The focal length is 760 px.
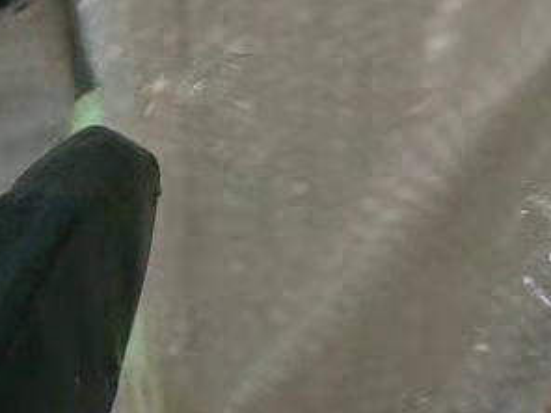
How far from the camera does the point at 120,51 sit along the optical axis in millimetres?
244

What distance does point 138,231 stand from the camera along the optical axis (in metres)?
0.096

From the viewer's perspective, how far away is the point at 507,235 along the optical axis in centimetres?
32.9

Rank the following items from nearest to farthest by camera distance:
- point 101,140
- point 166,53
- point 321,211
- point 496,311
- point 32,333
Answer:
point 32,333 < point 101,140 < point 166,53 < point 321,211 < point 496,311

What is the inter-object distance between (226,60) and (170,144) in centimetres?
3.7

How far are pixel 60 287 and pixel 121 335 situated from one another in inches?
0.95

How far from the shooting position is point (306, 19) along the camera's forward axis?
239 mm

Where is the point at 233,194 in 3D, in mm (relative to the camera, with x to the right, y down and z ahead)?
(-15, -5, 283)

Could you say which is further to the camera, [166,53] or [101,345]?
[166,53]

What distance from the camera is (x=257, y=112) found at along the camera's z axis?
26.1 centimetres

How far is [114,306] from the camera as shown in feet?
0.289

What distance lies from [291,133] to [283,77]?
0.89 inches

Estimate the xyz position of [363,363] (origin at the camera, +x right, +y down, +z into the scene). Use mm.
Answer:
(42, 73, 362)

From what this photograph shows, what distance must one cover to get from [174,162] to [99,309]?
0.627 ft

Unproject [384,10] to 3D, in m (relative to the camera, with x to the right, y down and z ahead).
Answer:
(0.035, -0.063, 0.239)

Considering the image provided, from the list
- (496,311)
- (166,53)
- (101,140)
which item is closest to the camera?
(101,140)

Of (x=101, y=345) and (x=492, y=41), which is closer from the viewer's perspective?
(x=101, y=345)

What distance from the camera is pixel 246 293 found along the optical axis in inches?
12.46

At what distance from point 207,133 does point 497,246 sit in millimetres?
146

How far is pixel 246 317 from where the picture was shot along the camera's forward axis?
12.83 inches

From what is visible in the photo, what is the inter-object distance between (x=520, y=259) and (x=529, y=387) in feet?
0.341

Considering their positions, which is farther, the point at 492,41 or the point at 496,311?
the point at 496,311

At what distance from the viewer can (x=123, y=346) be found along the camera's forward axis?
0.095 meters
